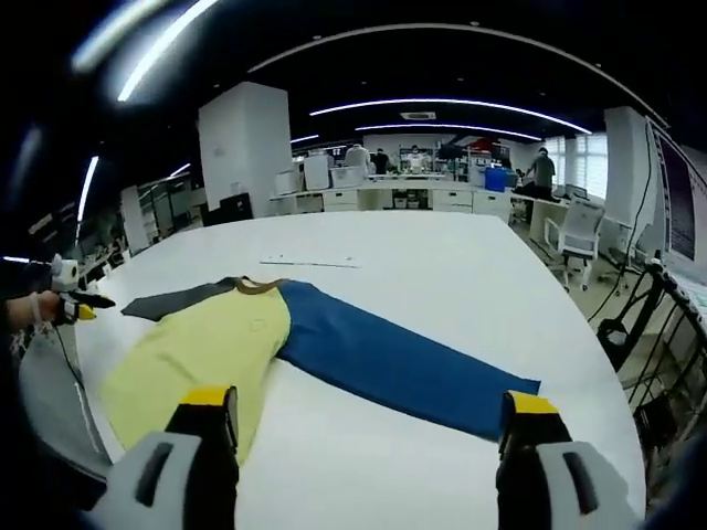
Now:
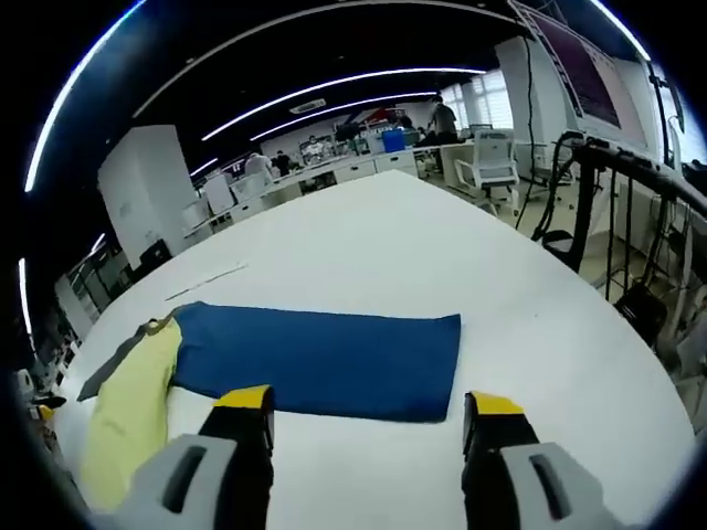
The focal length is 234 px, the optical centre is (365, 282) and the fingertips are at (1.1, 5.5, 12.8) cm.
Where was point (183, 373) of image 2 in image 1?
[294, 351]
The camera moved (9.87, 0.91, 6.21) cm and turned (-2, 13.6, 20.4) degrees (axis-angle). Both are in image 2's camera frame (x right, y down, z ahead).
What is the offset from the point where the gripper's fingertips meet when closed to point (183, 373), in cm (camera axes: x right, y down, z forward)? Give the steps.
In image 1: (294, 351)
Lens distortion: too large to triangulate
Estimated depth ≈ 20.2 cm
Right of the camera ≈ -22.0 cm
Down from the camera ≈ 11.0 cm
Offset = (right, down, depth) - fingertips = (-22.0, 11.0, 20.2) - (1.1, 5.5, 12.8) = (-23.1, 5.5, 7.4) cm
Between the fingers? no
